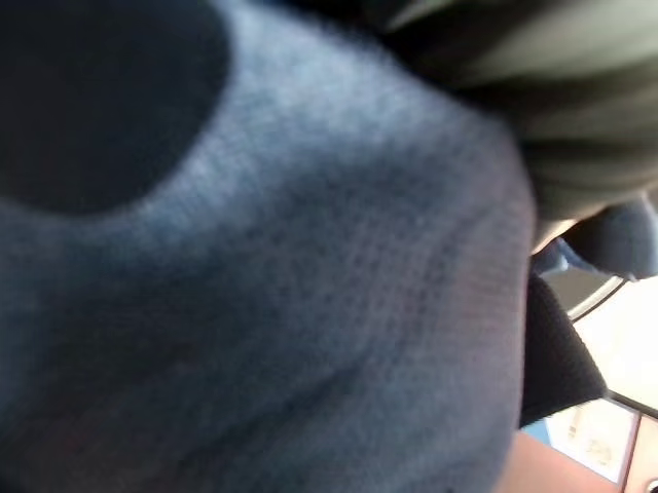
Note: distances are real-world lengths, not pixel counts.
- direct distance the spot at x=422, y=349–the spot at x=370, y=101: 4.6 cm
- the spot at x=193, y=143 depth (from camera): 5.1 cm
- the spot at x=467, y=70 to the spot at x=388, y=72 straight line: 1.2 cm
- the spot at x=193, y=143–the spot at x=413, y=22 distance: 3.9 cm
- camera depth of the spot at x=413, y=22: 4.9 cm
